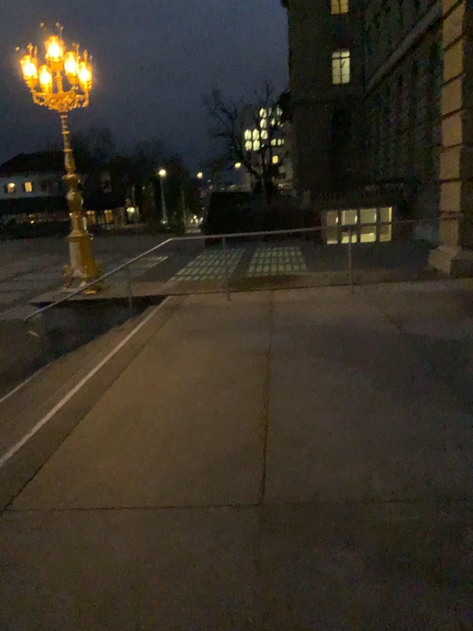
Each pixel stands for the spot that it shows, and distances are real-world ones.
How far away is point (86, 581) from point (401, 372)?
303 centimetres

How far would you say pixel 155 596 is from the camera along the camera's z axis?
6.92 ft

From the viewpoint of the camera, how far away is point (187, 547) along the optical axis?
7.86 feet

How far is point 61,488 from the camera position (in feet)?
9.82

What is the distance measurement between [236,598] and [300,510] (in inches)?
25.4

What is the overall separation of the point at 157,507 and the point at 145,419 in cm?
117

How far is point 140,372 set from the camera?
4.90m

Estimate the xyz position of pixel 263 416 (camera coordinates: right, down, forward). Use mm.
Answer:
(201, 772, 3758)

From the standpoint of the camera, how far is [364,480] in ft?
9.29

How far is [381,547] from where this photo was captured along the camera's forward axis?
7.52ft

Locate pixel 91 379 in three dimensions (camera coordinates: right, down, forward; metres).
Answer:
(-1.36, 0.67, 4.96)

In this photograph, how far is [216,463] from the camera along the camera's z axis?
3152 mm

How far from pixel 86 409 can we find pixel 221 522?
76.4 inches

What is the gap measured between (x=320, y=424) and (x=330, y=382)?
797 millimetres

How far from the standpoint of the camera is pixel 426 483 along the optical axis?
2.76 meters

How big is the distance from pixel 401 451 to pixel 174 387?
6.60 ft

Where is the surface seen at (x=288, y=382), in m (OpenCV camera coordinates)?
(0.44, 0.61, 4.38)

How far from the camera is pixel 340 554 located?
7.43ft
